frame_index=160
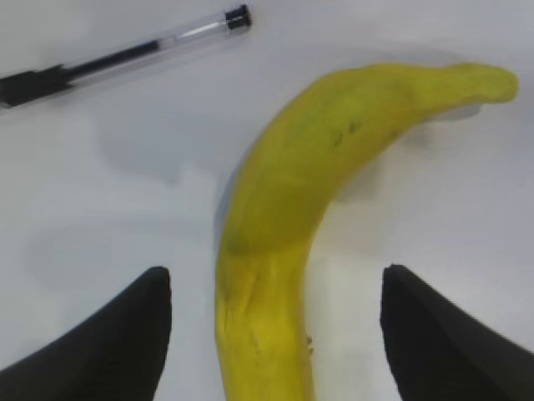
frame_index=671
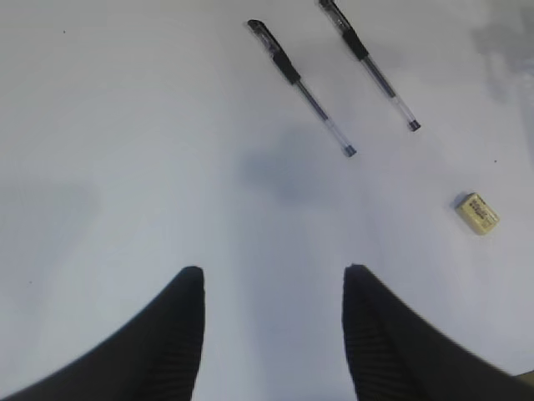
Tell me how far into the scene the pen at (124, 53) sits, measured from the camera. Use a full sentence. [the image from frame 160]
The estimated depth of the pen at (124, 53) from the camera is 17.5 centimetres.

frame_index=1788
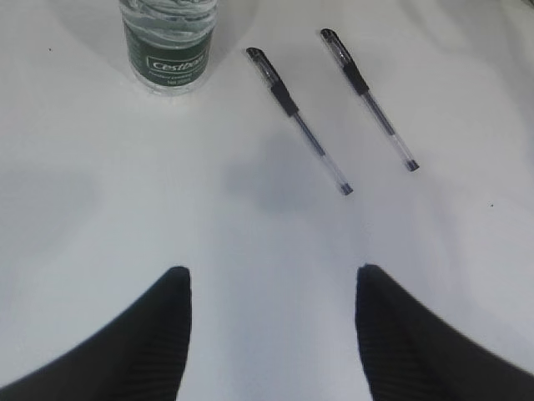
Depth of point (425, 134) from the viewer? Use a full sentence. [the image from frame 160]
Point (425, 134) has a depth from the camera of 16.0 centimetres.

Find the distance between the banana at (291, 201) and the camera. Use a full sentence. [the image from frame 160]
The range from the camera to the banana at (291, 201) is 13.7 centimetres.

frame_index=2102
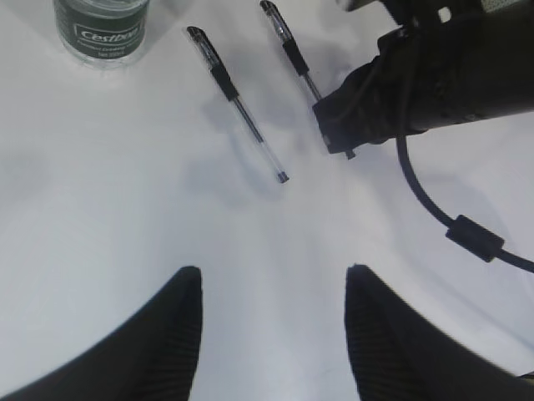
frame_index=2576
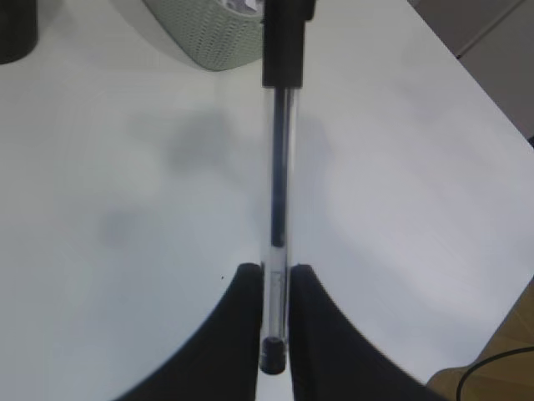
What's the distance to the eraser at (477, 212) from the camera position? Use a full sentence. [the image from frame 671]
The camera sees the eraser at (477, 212) at a depth of 36.6 centimetres.

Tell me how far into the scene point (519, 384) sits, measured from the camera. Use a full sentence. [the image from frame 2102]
The distance between the lens and point (519, 384) is 6.5 centimetres.

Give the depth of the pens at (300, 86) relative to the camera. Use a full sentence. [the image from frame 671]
As far as I can tell, the pens at (300, 86) are 36.7 centimetres from the camera.

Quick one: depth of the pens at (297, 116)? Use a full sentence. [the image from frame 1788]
The pens at (297, 116) appear at a camera distance of 35.1 centimetres.

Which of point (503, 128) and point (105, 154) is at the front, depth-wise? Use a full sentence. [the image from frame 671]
Of the two, point (503, 128) and point (105, 154), the one nearest the camera is point (105, 154).

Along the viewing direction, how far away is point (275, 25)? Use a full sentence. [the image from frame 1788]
In camera coordinates, point (275, 25) has a depth of 36.7 centimetres.

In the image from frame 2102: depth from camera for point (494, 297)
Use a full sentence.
The camera's distance to point (494, 297) comes out to 41.5 centimetres.

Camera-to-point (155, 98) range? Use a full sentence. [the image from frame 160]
The camera is separated from point (155, 98) by 17.6 centimetres.

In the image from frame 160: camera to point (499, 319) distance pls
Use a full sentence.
The picture puts point (499, 319) at a depth of 16.5 centimetres.

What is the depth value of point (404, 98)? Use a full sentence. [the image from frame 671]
The picture puts point (404, 98) at a depth of 38.8 centimetres.

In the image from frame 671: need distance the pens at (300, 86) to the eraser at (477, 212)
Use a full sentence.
distance from the pens at (300, 86) to the eraser at (477, 212) is roughly 19.2 centimetres

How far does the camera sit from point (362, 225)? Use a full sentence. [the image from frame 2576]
The depth of point (362, 225) is 43.8 centimetres.

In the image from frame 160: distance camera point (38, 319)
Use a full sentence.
Point (38, 319) lies at roughly 20.3 centimetres from the camera.

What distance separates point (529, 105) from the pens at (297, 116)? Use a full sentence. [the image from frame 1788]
A straight line from point (529, 105) to the pens at (297, 116) would be 24.4 centimetres long.

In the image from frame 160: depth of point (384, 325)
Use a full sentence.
The picture puts point (384, 325) at a depth of 11.4 centimetres.

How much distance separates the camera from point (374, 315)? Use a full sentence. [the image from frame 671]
The estimated depth of point (374, 315) from the camera is 9.1 centimetres.

